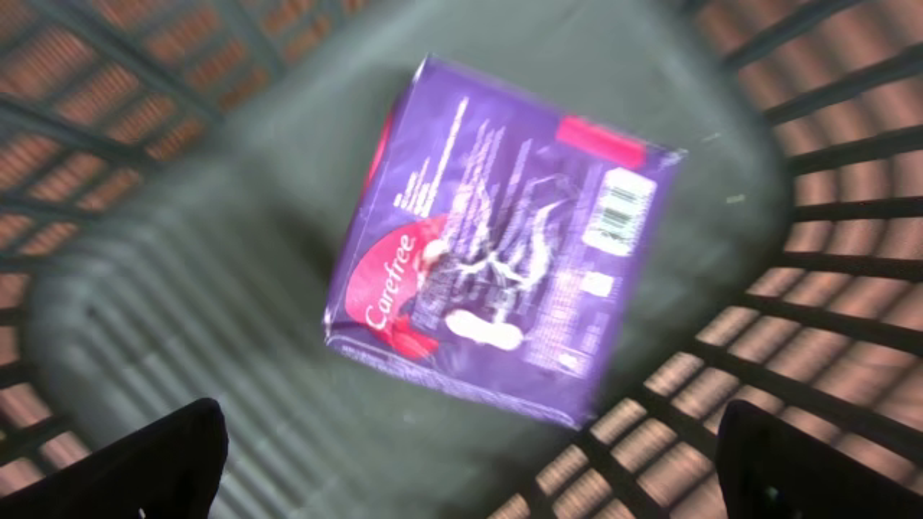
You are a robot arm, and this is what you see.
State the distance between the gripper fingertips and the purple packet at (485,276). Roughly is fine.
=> The fingertips are 4 inches from the purple packet at (485,276).
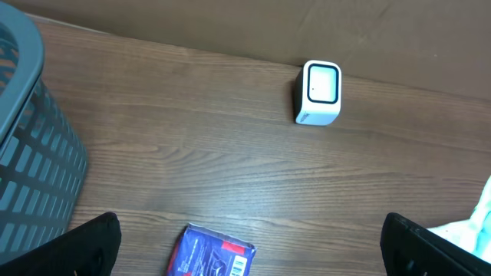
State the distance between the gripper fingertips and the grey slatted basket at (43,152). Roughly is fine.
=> The fingertips are 12 inches from the grey slatted basket at (43,152).
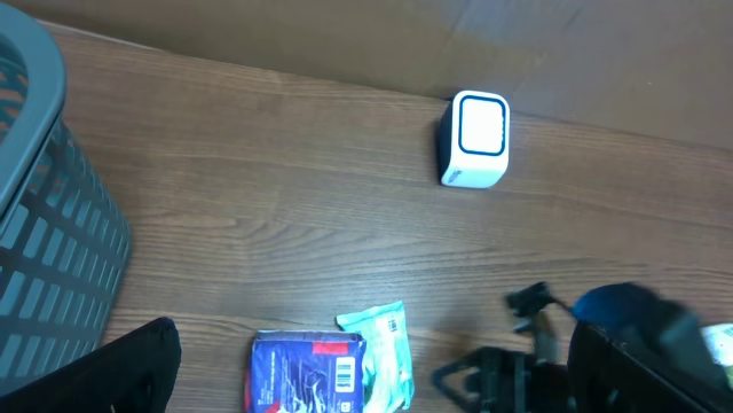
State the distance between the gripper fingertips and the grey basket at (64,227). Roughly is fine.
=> The fingertips are 12 inches from the grey basket at (64,227).
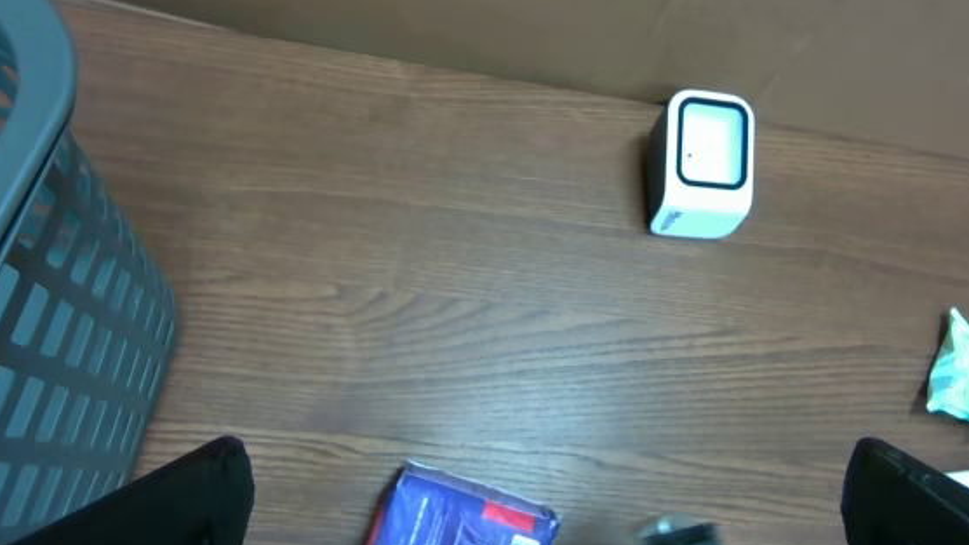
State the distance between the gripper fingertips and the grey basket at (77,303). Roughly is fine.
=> The fingertips are 12 inches from the grey basket at (77,303).
